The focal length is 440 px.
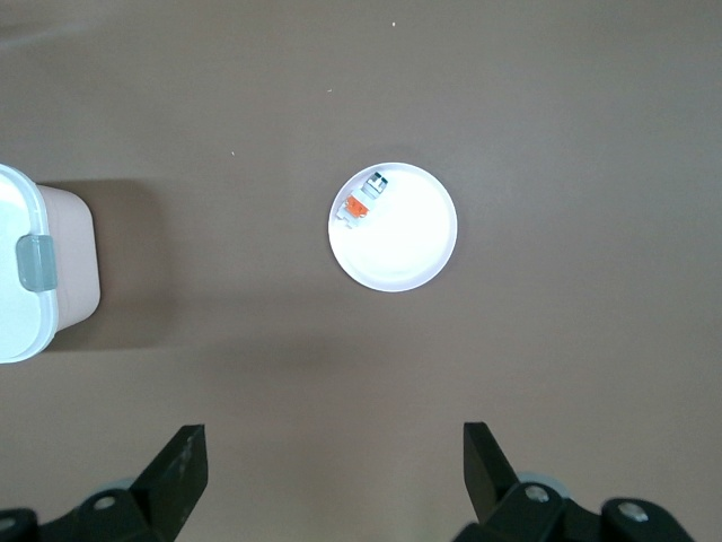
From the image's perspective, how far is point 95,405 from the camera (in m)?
0.684

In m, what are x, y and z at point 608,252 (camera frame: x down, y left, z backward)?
(-0.030, -0.359, -0.636)

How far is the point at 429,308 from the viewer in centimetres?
65.3

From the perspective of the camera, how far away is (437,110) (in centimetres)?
62.2

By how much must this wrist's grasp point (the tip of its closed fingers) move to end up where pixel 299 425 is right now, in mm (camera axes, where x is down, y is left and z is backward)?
(177, 89, -514)

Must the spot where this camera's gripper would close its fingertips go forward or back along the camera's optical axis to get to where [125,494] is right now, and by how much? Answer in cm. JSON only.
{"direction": "back", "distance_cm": 5.7}

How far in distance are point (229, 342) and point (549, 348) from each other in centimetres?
48.5

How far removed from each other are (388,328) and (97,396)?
1.546ft

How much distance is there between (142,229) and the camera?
65.2 cm

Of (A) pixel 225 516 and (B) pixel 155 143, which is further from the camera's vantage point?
(A) pixel 225 516

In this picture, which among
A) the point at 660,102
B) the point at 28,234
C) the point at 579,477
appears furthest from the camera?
the point at 579,477

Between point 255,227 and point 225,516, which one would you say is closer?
point 255,227

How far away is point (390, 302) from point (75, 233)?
0.448 metres

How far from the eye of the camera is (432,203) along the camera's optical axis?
0.629 metres

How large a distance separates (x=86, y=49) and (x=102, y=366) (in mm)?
473

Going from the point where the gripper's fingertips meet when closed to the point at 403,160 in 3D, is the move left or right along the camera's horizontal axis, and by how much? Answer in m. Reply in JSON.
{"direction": "right", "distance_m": 0.068}

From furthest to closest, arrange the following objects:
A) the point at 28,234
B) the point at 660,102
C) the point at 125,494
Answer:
the point at 660,102 → the point at 28,234 → the point at 125,494

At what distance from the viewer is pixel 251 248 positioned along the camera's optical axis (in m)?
0.651

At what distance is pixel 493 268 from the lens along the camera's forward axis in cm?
64.3

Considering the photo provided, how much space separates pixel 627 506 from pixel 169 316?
2.201 feet

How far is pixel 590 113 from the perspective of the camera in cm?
61.6

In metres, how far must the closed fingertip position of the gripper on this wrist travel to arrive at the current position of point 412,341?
0.504

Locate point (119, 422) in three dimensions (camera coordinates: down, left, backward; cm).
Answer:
(23.8, 38.8, -68.6)

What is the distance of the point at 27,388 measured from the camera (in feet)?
2.244

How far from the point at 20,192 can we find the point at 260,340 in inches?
13.75

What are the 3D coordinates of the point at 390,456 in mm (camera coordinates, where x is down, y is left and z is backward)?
(287, -42, -679)

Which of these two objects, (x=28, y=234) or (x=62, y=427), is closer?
(x=28, y=234)
